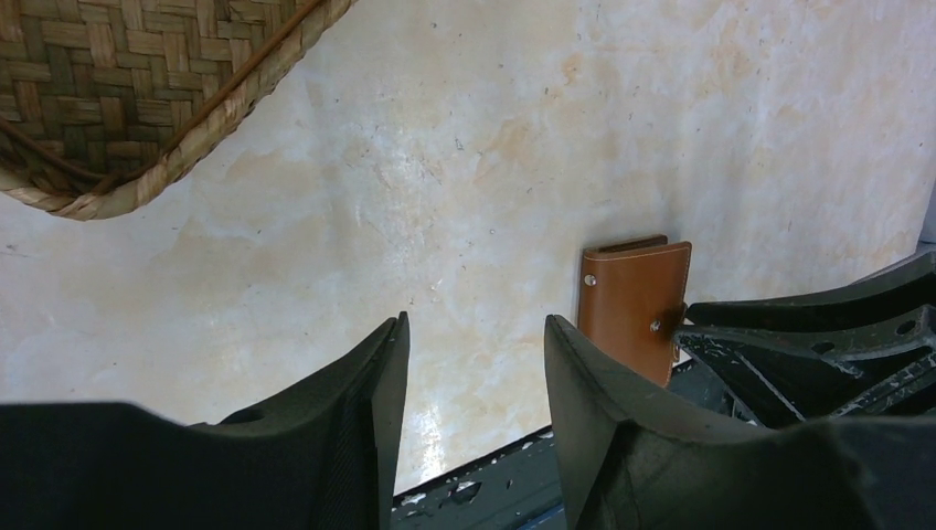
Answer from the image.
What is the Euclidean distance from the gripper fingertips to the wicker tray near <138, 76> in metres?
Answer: Around 0.134 meters, I'd say.
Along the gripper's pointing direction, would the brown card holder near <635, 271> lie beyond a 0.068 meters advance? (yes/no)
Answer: Yes.
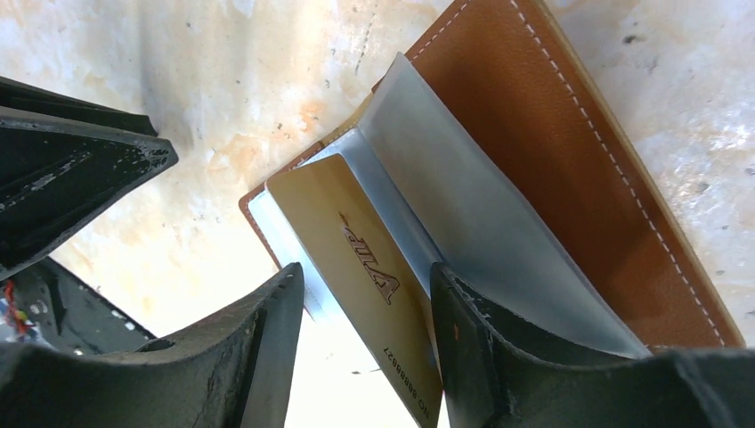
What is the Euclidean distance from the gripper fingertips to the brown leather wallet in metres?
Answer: Around 0.086 meters, I'd say.
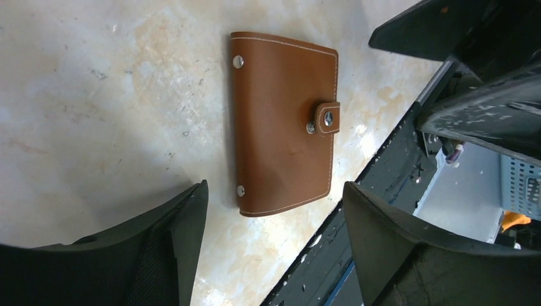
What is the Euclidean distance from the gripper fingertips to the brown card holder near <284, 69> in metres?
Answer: Around 0.071 meters, I'd say.
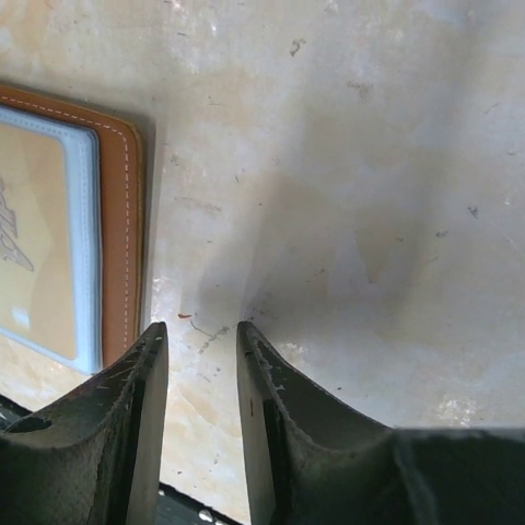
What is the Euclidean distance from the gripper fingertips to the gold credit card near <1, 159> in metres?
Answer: Around 0.083 meters, I'd say.
